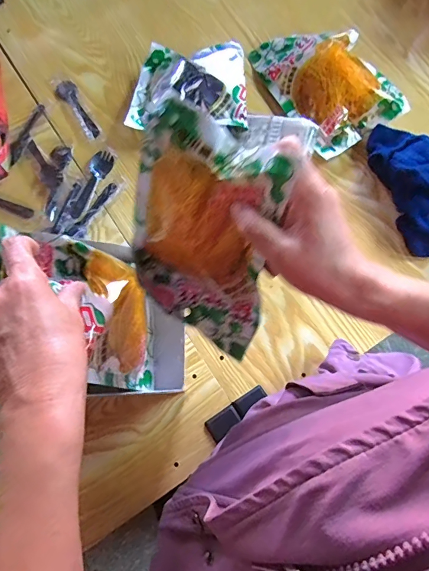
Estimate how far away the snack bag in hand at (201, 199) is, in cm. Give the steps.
Edge pixels: (169, 97), (241, 358)
Physical size across the view ≈ 24.2 cm
Size in pixels = √((241 − 169)² + (358 − 97)²) = 271 px
Focal length ≈ 410 px
Distance from the camera = focal length × physical size ÷ size in pixels = 410 × 24.2 ÷ 271 = 36.6 cm
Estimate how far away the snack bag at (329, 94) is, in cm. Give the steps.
Edge pixels: (276, 38), (355, 144)
Physical size across the view ≈ 19.9 cm
Size in pixels = √((355 − 276)² + (144 − 38)²) = 132 px
Distance from the camera = focal length × physical size ÷ size in pixels = 410 × 19.9 ÷ 132 = 61.8 cm
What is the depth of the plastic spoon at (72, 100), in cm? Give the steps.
Edge pixels: (59, 82), (100, 135)
Physical size across the view ≈ 10.0 cm
Size in pixels = √((100 − 59)² + (135 − 82)²) = 67 px
Distance from the camera = focal length × physical size ÷ size in pixels = 410 × 10.0 ÷ 67 = 61.2 cm
